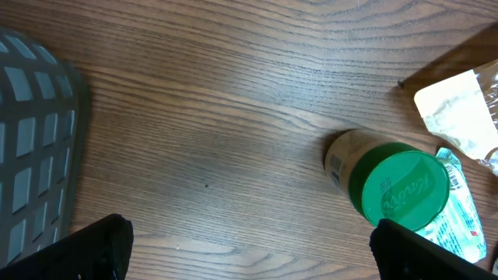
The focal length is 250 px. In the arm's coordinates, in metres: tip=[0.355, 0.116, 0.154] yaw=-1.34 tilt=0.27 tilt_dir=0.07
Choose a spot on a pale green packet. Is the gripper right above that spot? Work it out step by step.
Pale green packet: at (454, 230)
Spot straight below the gripper: (242, 143)
Offset right in the image ~ 0.213 m
Offset up in the image ~ -0.083 m
Image right, in the arm's axes = (cos(yaw), sin(yaw)) = (cos(-1.34), sin(-1.34)) = (0.229, -0.973)
Image up, in the arm's axes = (-sin(yaw), cos(yaw)) = (0.973, 0.229)
Move = offset right * image right + offset up * image up = 0.213 * (0.229, -0.973) + (-0.083) * (0.973, 0.229) = (-0.032, -0.226) m
Target = tip + move = (0.355, 0.116) + (-0.032, -0.226) = (0.323, -0.110) m
Distance to move = sqrt((-0.032)**2 + (-0.226)**2) = 0.228 m
Lined up (within 0.02 m)? 0.228 >= 0.02, so no
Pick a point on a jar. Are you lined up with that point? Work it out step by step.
Jar: at (391, 178)
Spot straight below the gripper: (242, 143)
Offset right in the image ~ 0.105 m
Offset up in the image ~ -0.008 m
Image right, in the arm's axes = (cos(yaw), sin(yaw)) = (cos(-1.34), sin(-1.34)) = (0.229, -0.973)
Image up, in the arm's axes = (-sin(yaw), cos(yaw)) = (0.973, 0.229)
Move = offset right * image right + offset up * image up = 0.105 * (0.229, -0.973) + (-0.008) * (0.973, 0.229) = (0.016, -0.104) m
Target = tip + move = (0.355, 0.116) + (0.016, -0.104) = (0.371, 0.012) m
Distance to move = sqrt(0.016**2 + (-0.104)**2) = 0.105 m
Lined up (within 0.02 m)? 0.105 >= 0.02, so no
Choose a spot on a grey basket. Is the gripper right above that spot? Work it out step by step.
Grey basket: at (43, 92)
Spot straight below the gripper: (242, 143)
Offset right in the image ~ -0.127 m
Offset up in the image ~ 0.049 m
Image right, in the arm's axes = (cos(yaw), sin(yaw)) = (cos(-1.34), sin(-1.34)) = (0.229, -0.973)
Image up, in the arm's axes = (-sin(yaw), cos(yaw)) = (0.973, 0.229)
Move = offset right * image right + offset up * image up = -0.127 * (0.229, -0.973) + 0.049 * (0.973, 0.229) = (0.019, 0.135) m
Target = tip + move = (0.355, 0.116) + (0.019, 0.135) = (0.374, 0.251) m
Distance to move = sqrt(0.019**2 + 0.135**2) = 0.136 m
Lined up (within 0.02 m)? 0.136 >= 0.02, so no
